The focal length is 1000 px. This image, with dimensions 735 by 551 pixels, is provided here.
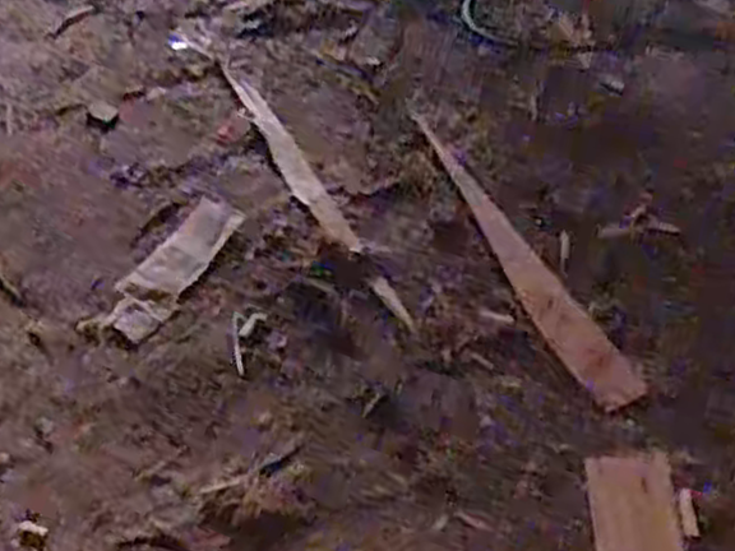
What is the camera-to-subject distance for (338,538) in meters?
0.672

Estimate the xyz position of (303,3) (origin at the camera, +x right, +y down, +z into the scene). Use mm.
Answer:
(-64, -272, 996)

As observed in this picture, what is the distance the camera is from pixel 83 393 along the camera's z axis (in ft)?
2.360

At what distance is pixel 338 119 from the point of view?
902mm

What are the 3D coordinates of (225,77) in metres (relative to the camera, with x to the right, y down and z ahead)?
(-0.134, -0.187, 0.938)

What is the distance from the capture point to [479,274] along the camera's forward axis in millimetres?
790

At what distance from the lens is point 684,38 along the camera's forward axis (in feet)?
3.039

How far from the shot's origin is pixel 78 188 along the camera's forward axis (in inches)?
32.58

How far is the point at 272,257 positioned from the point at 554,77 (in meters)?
0.315

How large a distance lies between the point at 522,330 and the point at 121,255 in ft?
1.057

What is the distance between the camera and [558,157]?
864mm

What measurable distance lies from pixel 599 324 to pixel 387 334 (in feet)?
0.524

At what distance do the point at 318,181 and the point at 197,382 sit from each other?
0.215 meters

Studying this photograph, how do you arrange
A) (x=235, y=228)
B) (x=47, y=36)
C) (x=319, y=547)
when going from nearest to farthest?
1. (x=319, y=547)
2. (x=235, y=228)
3. (x=47, y=36)

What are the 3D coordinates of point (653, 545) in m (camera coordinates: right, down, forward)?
(0.185, 0.174, 0.657)

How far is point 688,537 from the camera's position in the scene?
659mm

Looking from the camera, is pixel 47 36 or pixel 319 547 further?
pixel 47 36

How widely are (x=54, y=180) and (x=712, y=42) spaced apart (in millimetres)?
597

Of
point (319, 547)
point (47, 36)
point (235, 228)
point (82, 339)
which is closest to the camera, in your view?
point (319, 547)

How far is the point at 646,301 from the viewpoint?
2.539 feet

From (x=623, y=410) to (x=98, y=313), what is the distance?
0.395m

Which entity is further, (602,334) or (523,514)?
(602,334)

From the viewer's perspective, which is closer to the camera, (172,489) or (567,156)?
(172,489)
